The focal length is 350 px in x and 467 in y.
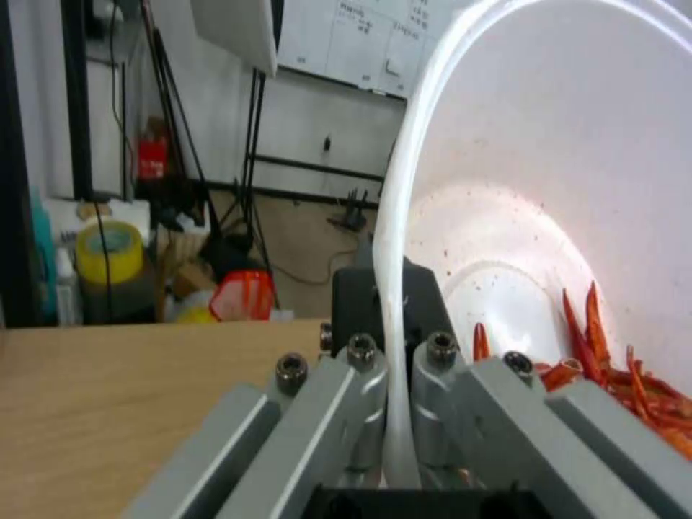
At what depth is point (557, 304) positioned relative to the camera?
0.237 metres

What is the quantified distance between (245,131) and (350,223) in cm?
101.7

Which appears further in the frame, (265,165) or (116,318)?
(265,165)

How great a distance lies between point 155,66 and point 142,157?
42.1 cm

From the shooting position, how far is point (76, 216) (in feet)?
2.977

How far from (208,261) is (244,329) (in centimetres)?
142.2

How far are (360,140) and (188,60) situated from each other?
4.714ft

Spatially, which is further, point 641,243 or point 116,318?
point 116,318

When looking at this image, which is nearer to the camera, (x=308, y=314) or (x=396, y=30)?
(x=308, y=314)

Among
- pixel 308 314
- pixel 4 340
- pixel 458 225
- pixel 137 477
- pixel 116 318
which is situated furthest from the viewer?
pixel 308 314

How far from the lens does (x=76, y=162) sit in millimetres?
991

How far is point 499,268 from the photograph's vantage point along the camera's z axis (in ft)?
0.764

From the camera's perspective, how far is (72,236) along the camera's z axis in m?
0.858

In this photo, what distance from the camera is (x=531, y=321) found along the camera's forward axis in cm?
22.9

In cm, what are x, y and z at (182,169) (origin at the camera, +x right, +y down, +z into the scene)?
(-112.6, -46.7, 239.5)

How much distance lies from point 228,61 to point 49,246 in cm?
208.1

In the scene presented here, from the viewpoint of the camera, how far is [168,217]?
6.252 ft

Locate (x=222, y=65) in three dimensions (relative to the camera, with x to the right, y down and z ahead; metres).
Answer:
(-0.877, -1.033, 2.475)

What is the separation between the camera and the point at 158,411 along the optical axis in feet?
1.458

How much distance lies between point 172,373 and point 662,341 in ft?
1.742

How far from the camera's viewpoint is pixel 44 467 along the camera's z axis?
14.28 inches

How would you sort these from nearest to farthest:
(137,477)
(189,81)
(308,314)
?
(137,477) → (308,314) → (189,81)

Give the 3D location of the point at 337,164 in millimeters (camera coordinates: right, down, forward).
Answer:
(-70, -637, 3132)
